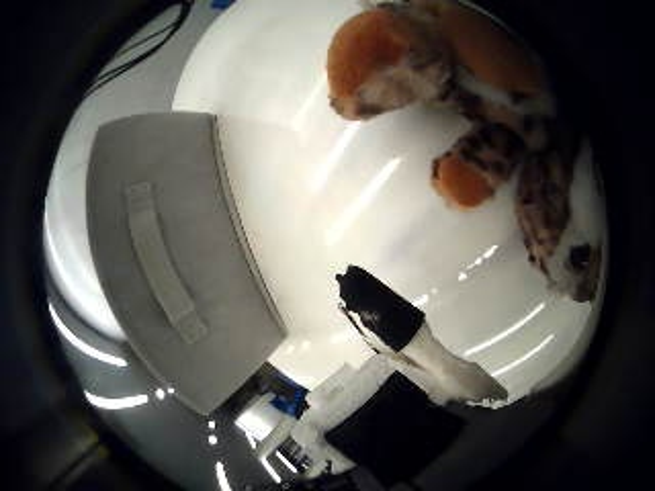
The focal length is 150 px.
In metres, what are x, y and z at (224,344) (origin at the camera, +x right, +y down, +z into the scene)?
(-0.104, 0.106, 0.122)

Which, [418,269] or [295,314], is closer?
[418,269]

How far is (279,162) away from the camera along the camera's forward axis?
10.7cm

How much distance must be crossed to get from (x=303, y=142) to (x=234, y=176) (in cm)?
9.7

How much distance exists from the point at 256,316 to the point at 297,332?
0.058 m

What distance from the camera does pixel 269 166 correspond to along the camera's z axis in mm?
114

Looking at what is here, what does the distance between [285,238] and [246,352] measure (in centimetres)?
14.2

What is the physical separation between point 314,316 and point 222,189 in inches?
6.63

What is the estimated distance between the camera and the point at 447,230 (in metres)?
0.068

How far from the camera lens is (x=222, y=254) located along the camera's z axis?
0.139 m

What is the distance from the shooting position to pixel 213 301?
12.5 centimetres

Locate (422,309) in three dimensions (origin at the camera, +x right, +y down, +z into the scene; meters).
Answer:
(0.066, 0.047, 0.089)

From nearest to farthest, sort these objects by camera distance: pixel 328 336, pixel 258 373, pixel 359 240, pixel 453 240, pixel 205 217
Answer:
1. pixel 453 240
2. pixel 359 240
3. pixel 205 217
4. pixel 328 336
5. pixel 258 373

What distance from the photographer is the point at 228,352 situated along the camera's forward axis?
0.401ft

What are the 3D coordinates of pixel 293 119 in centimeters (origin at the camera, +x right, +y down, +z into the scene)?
(-2.2, -8.6, 8.9)

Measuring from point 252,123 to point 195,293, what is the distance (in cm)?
16.2

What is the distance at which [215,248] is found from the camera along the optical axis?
135mm

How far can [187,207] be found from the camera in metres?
0.112

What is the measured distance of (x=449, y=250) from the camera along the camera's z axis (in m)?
0.070

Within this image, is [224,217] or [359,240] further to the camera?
[224,217]

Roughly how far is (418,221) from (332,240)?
5.6cm

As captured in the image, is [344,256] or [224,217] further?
[224,217]

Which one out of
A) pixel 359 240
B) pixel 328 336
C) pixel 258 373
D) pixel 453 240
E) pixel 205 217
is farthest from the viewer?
pixel 258 373
